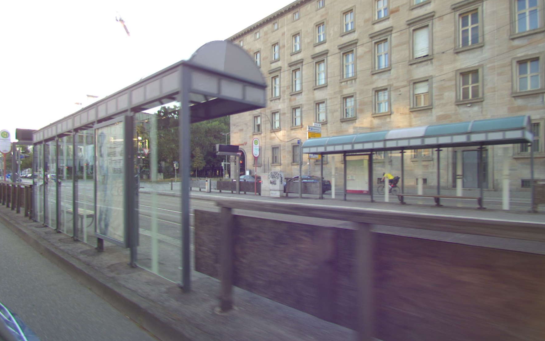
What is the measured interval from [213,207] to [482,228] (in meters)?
10.3

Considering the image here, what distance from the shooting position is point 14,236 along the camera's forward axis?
731 centimetres

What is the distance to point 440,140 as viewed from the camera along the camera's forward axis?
10.8 metres

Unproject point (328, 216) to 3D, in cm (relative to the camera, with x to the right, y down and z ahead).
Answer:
(201, 162, 1128)

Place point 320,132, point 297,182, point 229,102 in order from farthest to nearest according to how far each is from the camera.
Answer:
point 320,132 → point 297,182 → point 229,102

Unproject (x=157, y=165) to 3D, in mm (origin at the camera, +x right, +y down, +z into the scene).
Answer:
(-1453, -64, 3814)

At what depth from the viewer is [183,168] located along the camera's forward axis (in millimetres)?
3355

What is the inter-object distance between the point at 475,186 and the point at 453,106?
6.06 metres

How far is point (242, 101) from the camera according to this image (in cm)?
476

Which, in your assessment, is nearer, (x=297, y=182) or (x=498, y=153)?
(x=297, y=182)

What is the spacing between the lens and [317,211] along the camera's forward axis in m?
12.1

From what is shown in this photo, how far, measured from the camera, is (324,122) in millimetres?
32356

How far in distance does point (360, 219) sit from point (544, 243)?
472 centimetres

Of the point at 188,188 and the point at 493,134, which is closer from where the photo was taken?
the point at 188,188

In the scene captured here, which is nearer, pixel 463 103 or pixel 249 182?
pixel 249 182

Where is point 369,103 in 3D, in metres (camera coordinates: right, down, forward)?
(8.98, -6.05, 28.88)

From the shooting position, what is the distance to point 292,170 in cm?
3566

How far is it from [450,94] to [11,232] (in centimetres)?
2728

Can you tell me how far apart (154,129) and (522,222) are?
31.3ft

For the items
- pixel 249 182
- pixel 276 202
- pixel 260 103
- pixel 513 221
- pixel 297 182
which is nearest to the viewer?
pixel 260 103

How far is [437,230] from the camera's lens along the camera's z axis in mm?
8288

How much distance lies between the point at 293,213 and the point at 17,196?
397 inches

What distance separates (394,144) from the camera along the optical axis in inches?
466
